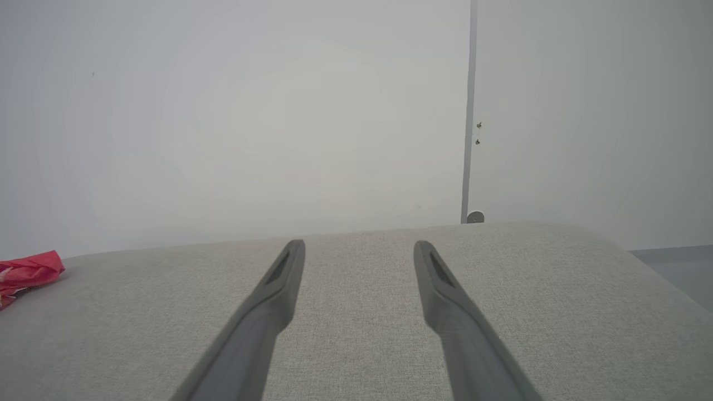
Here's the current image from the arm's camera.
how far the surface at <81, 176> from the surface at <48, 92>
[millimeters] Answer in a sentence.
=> The surface at <81, 176> and the surface at <48, 92> are 198 mm apart.
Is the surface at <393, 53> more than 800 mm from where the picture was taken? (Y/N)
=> N
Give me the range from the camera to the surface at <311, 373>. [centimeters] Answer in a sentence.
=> The distance between the lens and the surface at <311, 373> is 24.3 cm.
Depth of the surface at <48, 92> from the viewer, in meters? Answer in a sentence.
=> The camera is separated from the surface at <48, 92> by 0.572 m.
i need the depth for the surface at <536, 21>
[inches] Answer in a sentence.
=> The distance between the lens and the surface at <536, 21> is 19.9 in.
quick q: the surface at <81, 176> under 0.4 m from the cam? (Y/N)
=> N
